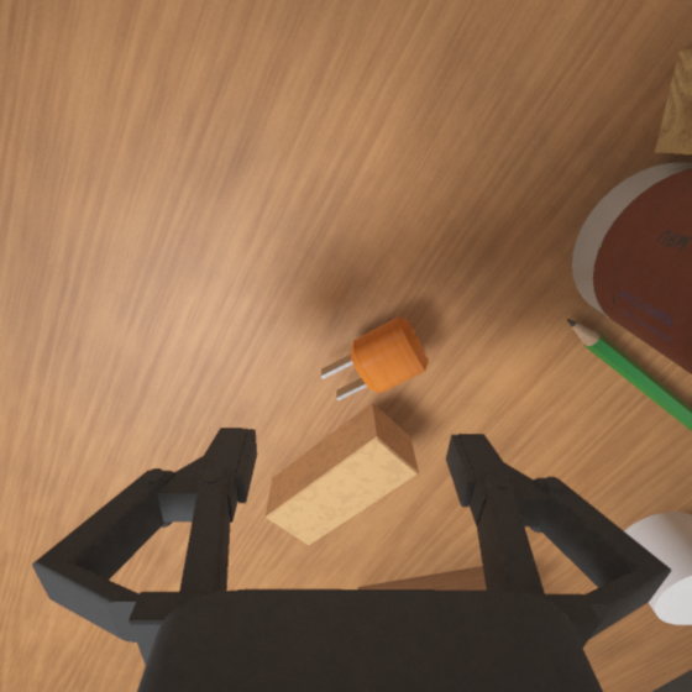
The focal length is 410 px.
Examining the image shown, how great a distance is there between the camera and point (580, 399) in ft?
0.635

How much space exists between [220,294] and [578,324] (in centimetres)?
14.8

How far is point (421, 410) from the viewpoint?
0.639 feet

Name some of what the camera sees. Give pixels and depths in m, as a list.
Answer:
- pencil [634, 373]: 0.178 m
- box [341, 476]: 0.178 m
- cylinder [675, 552]: 0.214 m
- plug [382, 358]: 0.158 m

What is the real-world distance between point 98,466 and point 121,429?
3.0 centimetres

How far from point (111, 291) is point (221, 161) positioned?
0.069m

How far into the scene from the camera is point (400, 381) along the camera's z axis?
16.4 centimetres

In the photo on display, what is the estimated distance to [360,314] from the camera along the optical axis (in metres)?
0.171

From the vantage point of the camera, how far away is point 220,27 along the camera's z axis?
0.125 meters

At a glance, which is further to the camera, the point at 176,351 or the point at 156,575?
the point at 156,575

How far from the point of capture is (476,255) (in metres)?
0.160

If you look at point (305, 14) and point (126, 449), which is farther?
point (126, 449)

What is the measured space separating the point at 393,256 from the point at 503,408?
9.3 centimetres

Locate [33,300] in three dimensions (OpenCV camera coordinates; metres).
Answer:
(-0.126, -0.018, 0.165)

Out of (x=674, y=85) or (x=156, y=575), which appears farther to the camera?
(x=156, y=575)

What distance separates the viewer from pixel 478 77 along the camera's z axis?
132 millimetres

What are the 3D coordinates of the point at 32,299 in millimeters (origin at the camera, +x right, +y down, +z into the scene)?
(-127, -19, 164)

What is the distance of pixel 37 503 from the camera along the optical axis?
0.218 metres
